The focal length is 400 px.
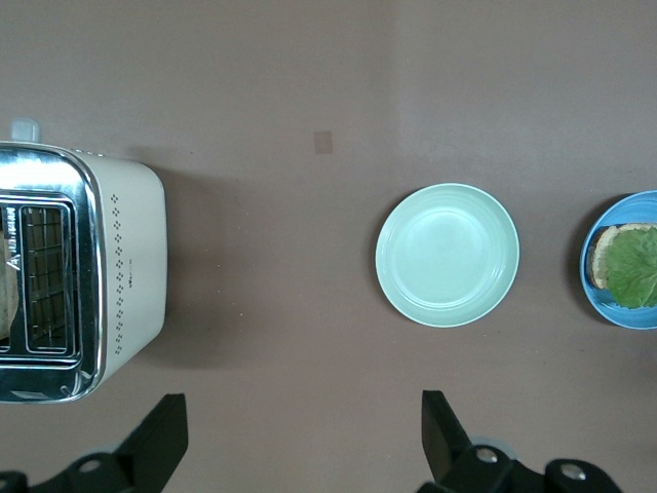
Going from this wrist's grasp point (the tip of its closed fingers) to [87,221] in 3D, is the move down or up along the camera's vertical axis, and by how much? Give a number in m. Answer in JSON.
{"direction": "up", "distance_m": 0.089}

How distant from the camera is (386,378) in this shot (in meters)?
0.586

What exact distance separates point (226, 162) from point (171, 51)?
157mm

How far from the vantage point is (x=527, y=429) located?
0.605 metres

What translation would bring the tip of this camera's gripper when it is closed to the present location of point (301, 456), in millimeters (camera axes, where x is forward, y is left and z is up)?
(434, 36, -249)

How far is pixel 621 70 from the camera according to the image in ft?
1.767

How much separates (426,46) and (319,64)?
0.472 ft

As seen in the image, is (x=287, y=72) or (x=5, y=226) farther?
(x=287, y=72)

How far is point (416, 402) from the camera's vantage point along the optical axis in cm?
59.3

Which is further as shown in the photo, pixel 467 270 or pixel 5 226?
pixel 467 270

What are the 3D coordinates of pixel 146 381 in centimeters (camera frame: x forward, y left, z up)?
(57.3, 26.9, -18.9)

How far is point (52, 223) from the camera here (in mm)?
386

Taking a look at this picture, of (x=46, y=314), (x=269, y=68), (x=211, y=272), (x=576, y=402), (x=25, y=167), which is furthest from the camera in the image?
(x=576, y=402)

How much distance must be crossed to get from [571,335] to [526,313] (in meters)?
0.079

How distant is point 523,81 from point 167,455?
59.2cm

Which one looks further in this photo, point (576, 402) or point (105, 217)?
point (576, 402)

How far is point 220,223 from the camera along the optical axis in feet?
1.792

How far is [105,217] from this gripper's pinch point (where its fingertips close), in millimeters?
308

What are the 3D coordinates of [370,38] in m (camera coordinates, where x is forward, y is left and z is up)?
(0.521, -0.051, 0.280)

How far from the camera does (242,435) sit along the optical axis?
0.590 meters

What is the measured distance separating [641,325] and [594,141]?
27.0cm

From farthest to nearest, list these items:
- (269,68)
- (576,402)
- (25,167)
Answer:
(576,402) → (269,68) → (25,167)

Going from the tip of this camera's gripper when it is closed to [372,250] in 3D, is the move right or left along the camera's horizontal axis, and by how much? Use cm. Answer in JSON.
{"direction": "right", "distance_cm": 6.7}

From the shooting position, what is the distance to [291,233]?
552 millimetres

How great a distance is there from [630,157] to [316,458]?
63.1 centimetres

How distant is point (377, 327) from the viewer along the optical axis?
0.575m

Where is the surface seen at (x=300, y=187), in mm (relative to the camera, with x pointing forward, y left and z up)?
(544, 43, 87)
